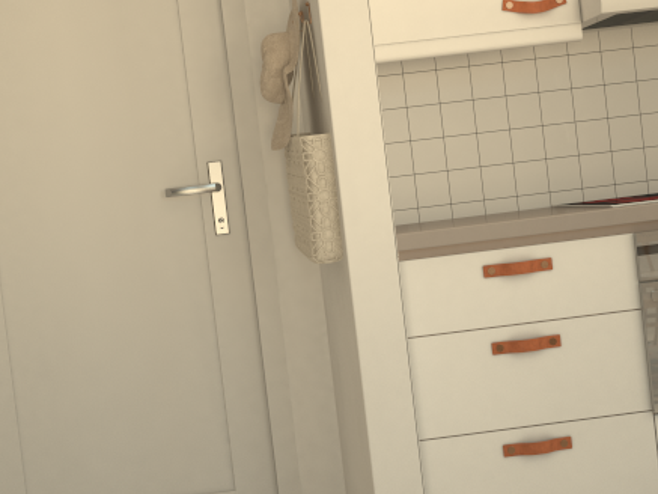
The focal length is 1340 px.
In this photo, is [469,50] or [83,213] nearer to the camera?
[469,50]

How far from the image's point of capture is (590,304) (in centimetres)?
333

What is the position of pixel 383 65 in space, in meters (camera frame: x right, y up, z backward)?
(0.15, 0.52, -3.81)

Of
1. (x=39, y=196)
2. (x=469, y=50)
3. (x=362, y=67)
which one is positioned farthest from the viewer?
(x=39, y=196)

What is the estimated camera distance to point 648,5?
11.1 feet

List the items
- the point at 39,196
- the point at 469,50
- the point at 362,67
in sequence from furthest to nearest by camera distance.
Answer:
the point at 39,196 > the point at 469,50 > the point at 362,67

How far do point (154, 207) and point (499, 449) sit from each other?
47.0 inches

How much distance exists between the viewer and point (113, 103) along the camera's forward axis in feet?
12.3

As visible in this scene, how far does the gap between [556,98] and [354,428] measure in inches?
45.2

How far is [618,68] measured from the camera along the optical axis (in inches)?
153

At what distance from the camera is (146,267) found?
378 cm

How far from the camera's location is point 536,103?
152 inches

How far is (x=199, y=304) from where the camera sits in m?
3.80

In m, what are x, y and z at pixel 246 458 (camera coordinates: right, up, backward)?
(-0.24, -0.61, -3.82)

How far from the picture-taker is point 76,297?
376 cm

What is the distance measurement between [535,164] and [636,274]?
2.08ft

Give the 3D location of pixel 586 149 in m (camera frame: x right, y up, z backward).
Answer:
(0.74, 0.28, -3.89)

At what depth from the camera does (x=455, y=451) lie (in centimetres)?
330

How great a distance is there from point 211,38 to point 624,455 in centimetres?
159

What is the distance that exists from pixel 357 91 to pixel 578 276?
71cm

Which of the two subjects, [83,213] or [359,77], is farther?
[83,213]

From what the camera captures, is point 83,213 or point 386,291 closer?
point 386,291

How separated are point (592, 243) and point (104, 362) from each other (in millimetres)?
1403
